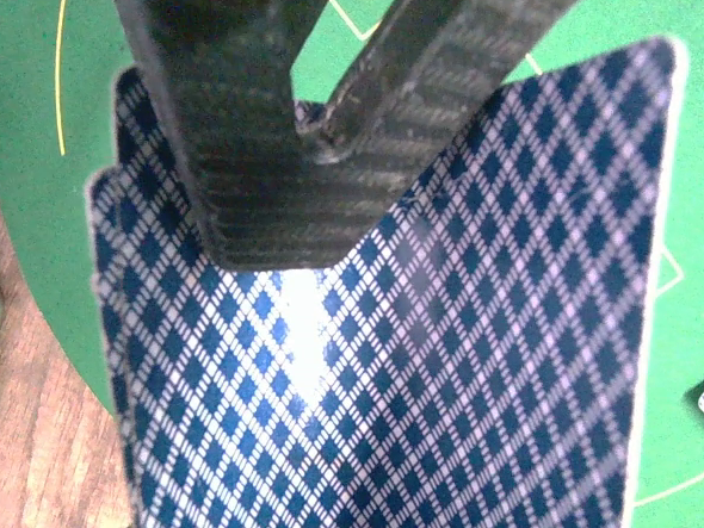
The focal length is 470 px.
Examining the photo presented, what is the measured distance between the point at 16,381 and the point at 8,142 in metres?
0.124

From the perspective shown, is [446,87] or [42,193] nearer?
[446,87]

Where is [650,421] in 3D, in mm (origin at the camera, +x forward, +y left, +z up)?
(233, -153, -81)

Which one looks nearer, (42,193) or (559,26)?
(559,26)

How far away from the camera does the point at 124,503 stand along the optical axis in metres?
0.252

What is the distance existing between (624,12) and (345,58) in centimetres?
12.7

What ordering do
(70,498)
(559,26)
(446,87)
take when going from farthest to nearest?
(70,498) → (559,26) → (446,87)

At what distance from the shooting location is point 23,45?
8.76 inches

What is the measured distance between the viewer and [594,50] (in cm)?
21.1

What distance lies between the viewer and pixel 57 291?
0.237 m

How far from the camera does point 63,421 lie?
0.248 meters

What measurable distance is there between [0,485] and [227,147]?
31.5 cm

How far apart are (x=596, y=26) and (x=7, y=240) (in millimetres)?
301

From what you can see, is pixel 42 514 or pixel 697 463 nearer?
pixel 697 463

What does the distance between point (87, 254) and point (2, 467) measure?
13.2 cm

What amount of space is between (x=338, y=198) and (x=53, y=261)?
242 millimetres

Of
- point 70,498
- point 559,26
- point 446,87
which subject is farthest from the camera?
point 70,498

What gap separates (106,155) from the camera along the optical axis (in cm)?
22.6

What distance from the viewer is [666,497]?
0.779 feet

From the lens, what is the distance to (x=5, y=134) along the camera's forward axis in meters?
0.228

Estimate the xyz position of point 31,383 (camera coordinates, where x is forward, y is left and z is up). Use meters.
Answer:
(0.246, 0.170, -0.063)

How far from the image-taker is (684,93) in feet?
0.696

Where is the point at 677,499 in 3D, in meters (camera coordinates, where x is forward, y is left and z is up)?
(0.237, -0.171, -0.124)
